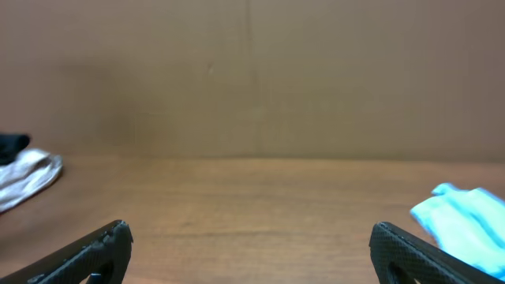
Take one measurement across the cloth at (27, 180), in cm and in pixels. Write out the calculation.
Real size ~ 8.8 cm
Edges: (15, 160), (35, 192)
Size in the image = sqrt((35 - 15)**2 + (192 - 160)**2) = 38 px
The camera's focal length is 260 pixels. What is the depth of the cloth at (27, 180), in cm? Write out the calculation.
Depth = focal length * real size / size in the image = 260 * 8.8 / 38 = 60.2 cm
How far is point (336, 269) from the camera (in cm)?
36.7
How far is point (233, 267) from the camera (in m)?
0.386
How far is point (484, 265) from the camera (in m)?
0.338
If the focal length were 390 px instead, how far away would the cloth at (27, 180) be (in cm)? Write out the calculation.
Depth = focal length * real size / size in the image = 390 * 8.8 / 38 = 90.3 cm
